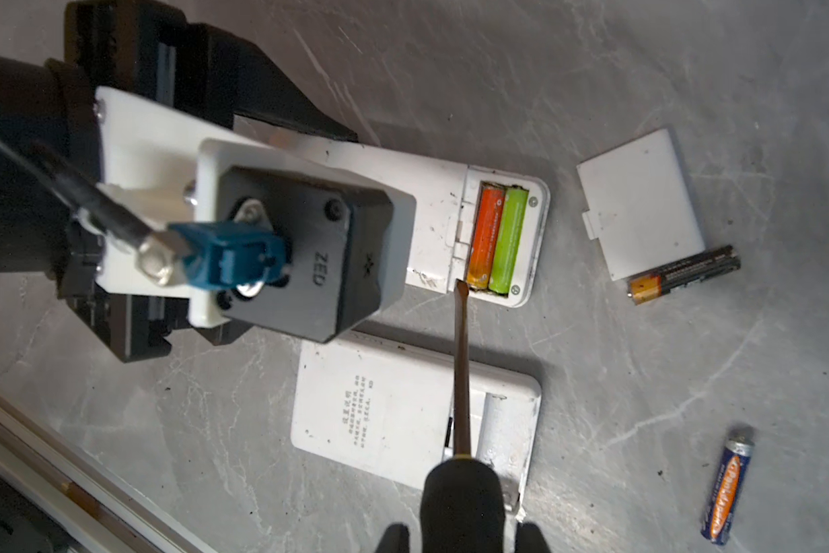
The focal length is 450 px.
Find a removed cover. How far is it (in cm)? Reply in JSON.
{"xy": [642, 204], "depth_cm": 19.1}
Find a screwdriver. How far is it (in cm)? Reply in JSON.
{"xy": [464, 504], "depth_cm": 8.6}
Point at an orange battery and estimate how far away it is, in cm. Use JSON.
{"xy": [484, 238], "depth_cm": 19.8}
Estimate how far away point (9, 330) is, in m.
0.31
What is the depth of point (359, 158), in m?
0.21
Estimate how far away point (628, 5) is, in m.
0.19
